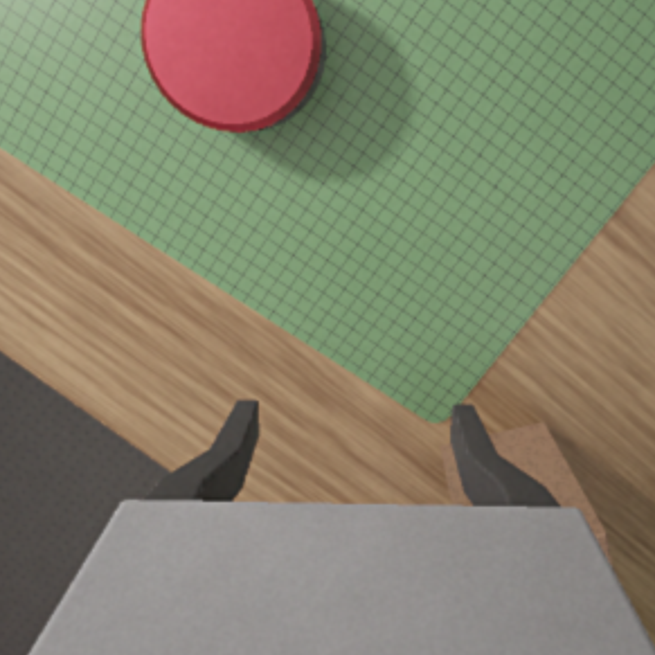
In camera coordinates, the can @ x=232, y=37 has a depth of 22.7 cm.
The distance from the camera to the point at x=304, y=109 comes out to 26.9 cm.
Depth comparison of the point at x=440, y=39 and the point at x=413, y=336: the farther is the point at x=413, y=336.
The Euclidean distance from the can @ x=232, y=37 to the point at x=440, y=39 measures 10.6 cm.
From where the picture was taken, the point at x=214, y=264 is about 30.7 cm away.
